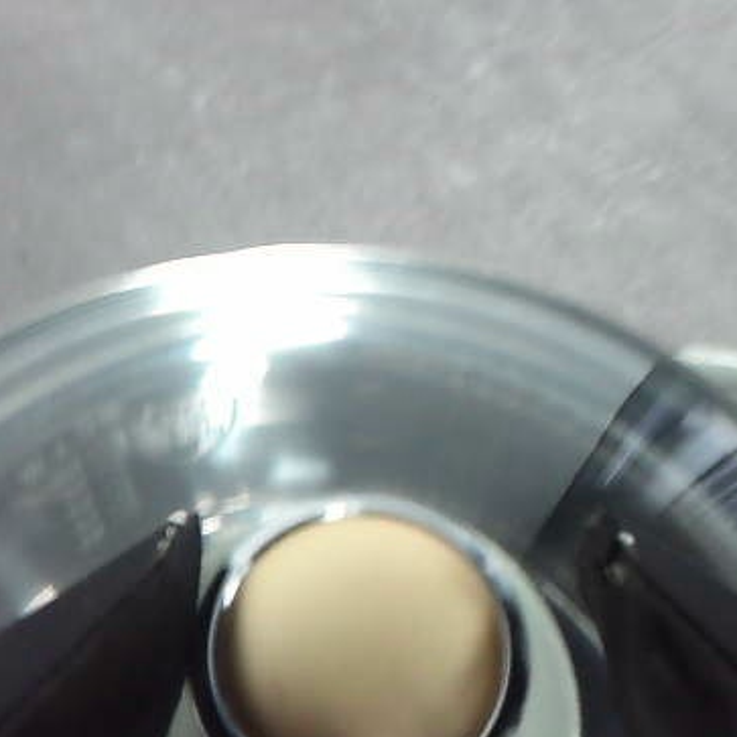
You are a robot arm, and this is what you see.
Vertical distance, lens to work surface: 31.5 cm
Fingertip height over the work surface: 19.2 cm
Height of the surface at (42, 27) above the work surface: 0.0 cm
